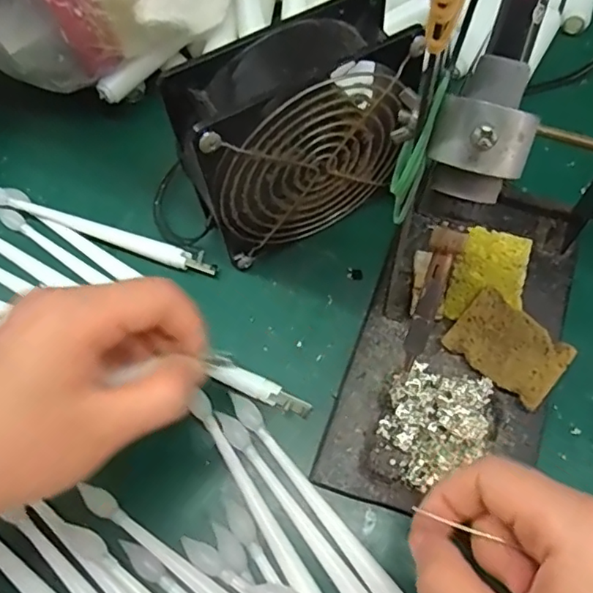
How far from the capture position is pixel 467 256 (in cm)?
30.9

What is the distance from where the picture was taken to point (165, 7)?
322 millimetres

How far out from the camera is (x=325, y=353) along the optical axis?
1.013 ft

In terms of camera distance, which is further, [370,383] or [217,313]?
[217,313]

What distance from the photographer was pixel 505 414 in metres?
0.28

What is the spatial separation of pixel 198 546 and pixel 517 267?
0.22 metres

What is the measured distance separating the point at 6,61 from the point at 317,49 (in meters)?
0.21

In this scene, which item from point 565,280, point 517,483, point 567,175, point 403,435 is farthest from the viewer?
point 567,175

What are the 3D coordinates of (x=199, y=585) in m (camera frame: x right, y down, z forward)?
(-0.044, 0.132, 0.259)

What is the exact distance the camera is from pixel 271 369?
1.007ft

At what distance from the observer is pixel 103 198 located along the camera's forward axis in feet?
1.17

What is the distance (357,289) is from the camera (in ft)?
1.06

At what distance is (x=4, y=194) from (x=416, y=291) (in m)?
0.26

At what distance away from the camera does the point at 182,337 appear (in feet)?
0.77

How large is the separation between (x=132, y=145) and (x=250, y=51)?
0.468 feet

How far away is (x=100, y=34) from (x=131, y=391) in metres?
0.22

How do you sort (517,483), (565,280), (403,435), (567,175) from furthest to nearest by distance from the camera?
1. (567,175)
2. (565,280)
3. (403,435)
4. (517,483)

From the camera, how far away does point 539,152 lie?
1.158 ft

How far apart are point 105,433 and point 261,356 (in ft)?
0.38

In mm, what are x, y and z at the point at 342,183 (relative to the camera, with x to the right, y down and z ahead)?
(26, -62, 305)

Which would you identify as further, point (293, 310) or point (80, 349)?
point (293, 310)

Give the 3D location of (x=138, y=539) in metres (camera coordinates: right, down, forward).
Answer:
(-0.075, 0.115, 0.270)
